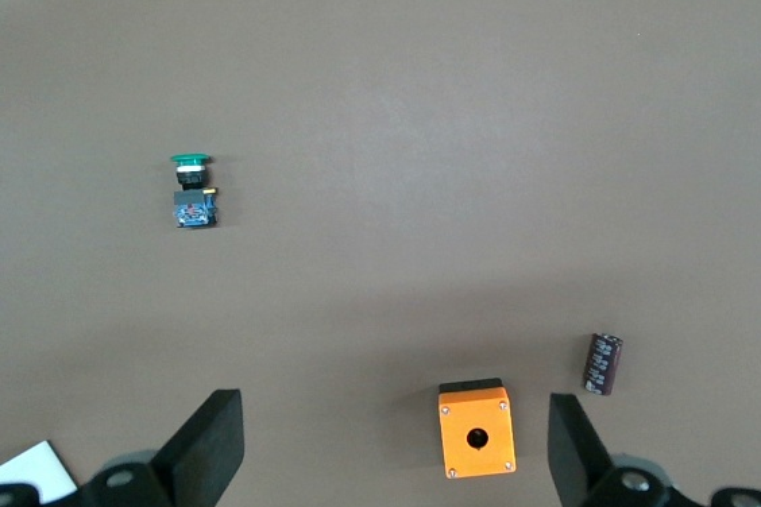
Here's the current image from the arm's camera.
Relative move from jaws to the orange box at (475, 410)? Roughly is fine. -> Move 6 cm to the right, 18 cm down and 35 cm forward.
